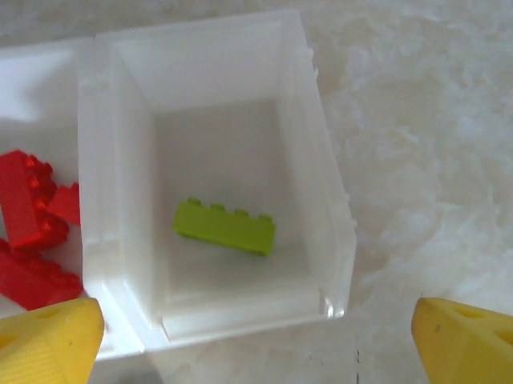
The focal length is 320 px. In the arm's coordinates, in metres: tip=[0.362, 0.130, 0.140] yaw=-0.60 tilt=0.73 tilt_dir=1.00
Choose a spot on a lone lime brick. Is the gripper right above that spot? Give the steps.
Lone lime brick: at (224, 226)
Spot straight below the gripper: (261, 300)
Gap right in the image ≈ -0.023 m
Gap up in the image ≈ 0.045 m
Image right, in the arm's axes = (cos(yaw), sin(yaw)) = (cos(-0.60), sin(-0.60)) = (0.825, -0.565)
Image up, in the arm's axes = (-sin(yaw), cos(yaw)) = (0.565, 0.825)
Move = gap right · image right + gap up · image up = -0.023 · (0.825, -0.565) + 0.045 · (0.565, 0.825) = (0.006, 0.050) m
New position = tip + move = (0.362, 0.130) + (0.006, 0.050) = (0.368, 0.180) m
Distance to move = √(0.006² + 0.050²) = 0.050 m
Lined up (within 0.02 m)? 0.050 ≥ 0.02, so no
